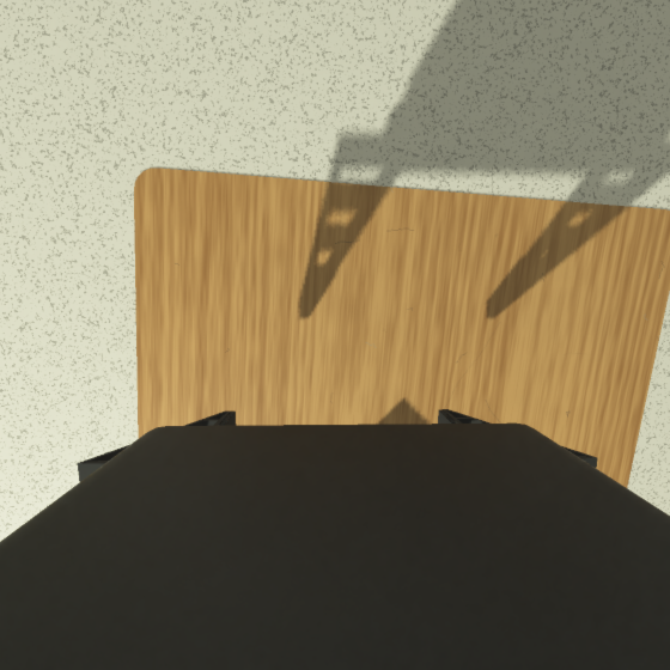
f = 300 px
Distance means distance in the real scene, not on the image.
From the point at (477, 152) to the point at (61, 336) it is 10 inches.
From the point at (140, 188) to the point at (531, 176) it is 8 inches.
From the point at (457, 337) to the point at (199, 276) it is 6 inches.
The point at (61, 336) is at a depth of 7 inches.
